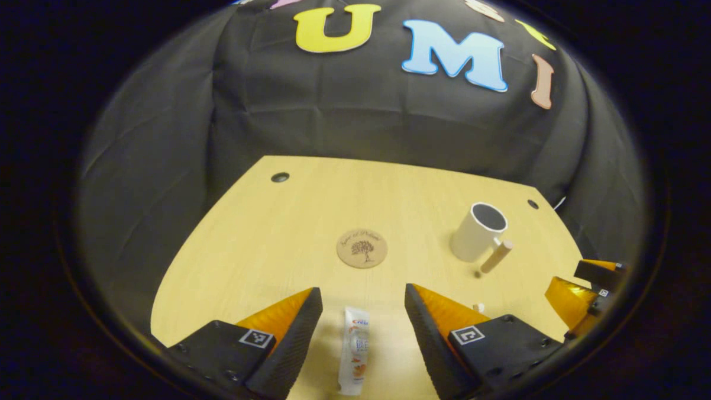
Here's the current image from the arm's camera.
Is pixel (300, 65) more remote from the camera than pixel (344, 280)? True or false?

true

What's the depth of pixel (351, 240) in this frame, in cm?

35.4 centimetres.

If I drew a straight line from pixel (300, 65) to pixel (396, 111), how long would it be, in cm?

45.3 centimetres or so.

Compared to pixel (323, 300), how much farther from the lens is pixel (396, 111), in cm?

That's about 39.1 centimetres.

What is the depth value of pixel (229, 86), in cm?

60.8 centimetres, roughly.

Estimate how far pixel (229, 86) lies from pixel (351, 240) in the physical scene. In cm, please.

98.7 centimetres or so.

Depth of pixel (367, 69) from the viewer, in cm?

Close to 54.6 centimetres.

